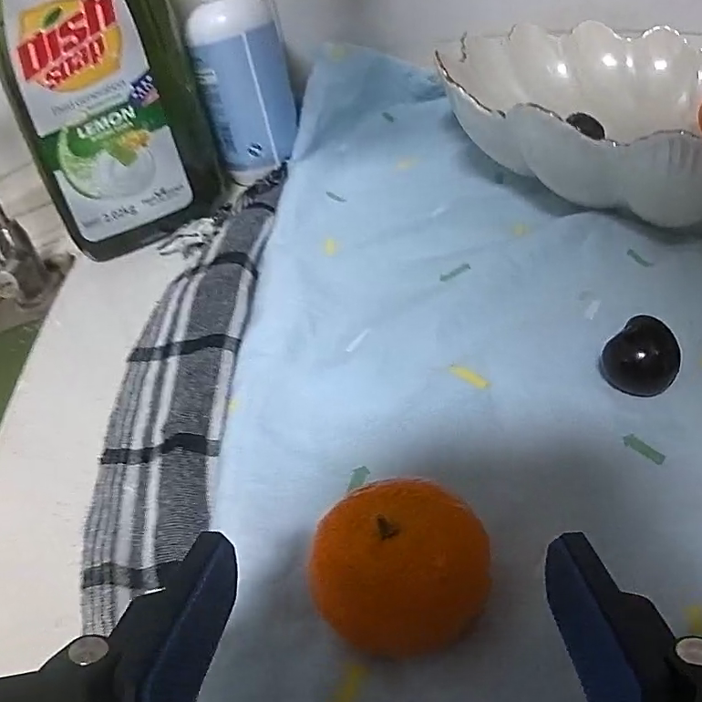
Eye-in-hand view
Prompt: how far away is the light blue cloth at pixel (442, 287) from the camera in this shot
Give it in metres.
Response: Roughly 0.235 m

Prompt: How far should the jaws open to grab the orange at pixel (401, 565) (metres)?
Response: Roughly 0.044 m

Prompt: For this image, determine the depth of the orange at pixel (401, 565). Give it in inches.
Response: Roughly 4.8 in

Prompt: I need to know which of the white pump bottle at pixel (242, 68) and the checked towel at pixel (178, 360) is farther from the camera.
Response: The white pump bottle

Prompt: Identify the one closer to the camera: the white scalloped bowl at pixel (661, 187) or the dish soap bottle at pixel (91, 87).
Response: The white scalloped bowl

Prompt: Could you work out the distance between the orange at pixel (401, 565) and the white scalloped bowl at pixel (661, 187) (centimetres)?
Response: Roughly 18.6 cm

